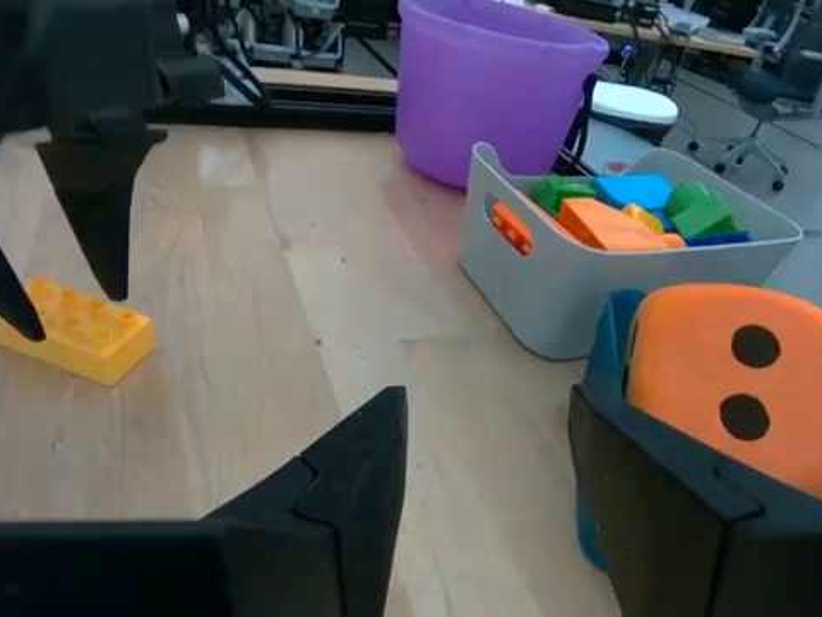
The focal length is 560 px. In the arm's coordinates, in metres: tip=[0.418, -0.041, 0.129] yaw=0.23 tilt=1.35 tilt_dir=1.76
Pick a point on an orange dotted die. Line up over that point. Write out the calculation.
Orange dotted die: pixel (733, 393)
Where the gripper would land: below the picture
Gap right in the picture ~ 0.109 m
Gap up in the picture ~ 0.072 m
Picture right, in the arm's axes = (cos(yaw), sin(yaw)) = (cos(0.23), sin(0.23)) = (0.974, 0.228)
Picture up, in the arm's axes = (-sin(yaw), cos(yaw)) = (-0.228, 0.974)
Move = gap right * picture right + gap up * picture up = 0.109 * (0.974, 0.228) + 0.072 * (-0.228, 0.974) = (0.090, 0.095) m
Target = tip + move = (0.418, -0.041) + (0.090, 0.095) = (0.508, 0.054) m
Length of the move = sqrt(0.090**2 + 0.095**2) = 0.131 m
Lined up before moving (within 0.02 m)? 0.131 >= 0.02, so no
